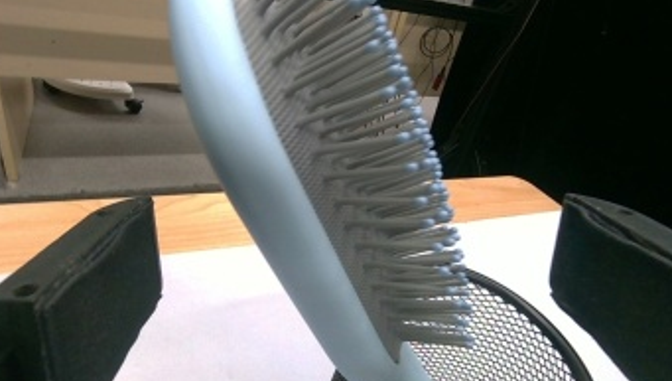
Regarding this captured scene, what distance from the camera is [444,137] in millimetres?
1474

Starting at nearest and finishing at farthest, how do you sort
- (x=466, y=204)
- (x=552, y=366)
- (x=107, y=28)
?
(x=552, y=366) → (x=466, y=204) → (x=107, y=28)

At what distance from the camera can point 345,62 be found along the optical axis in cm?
7.4

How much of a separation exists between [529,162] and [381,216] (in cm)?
154.5

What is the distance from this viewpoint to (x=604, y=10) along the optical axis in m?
1.244

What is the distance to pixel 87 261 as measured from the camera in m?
0.065

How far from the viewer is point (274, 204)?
7.3 cm

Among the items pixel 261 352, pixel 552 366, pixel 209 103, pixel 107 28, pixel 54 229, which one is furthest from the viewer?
pixel 107 28

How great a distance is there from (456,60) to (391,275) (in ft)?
4.477

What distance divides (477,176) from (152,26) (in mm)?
1118

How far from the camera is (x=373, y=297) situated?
0.314 feet

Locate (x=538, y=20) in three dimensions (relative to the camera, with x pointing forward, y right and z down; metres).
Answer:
(1.211, 0.560, -0.471)

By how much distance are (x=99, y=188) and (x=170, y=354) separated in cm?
122.2

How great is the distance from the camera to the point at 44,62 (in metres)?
1.079

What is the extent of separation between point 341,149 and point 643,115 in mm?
1365

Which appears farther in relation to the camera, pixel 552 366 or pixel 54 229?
pixel 54 229

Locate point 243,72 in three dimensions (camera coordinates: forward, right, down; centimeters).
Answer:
(6.6, -1.5, -1.8)

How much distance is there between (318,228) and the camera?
0.259ft

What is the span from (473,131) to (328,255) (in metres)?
1.377

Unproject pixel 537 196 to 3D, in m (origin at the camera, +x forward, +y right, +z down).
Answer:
(0.529, 0.241, 0.007)

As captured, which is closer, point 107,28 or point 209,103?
point 209,103

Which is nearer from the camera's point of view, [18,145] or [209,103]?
[209,103]

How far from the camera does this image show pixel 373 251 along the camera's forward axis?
9.2 centimetres
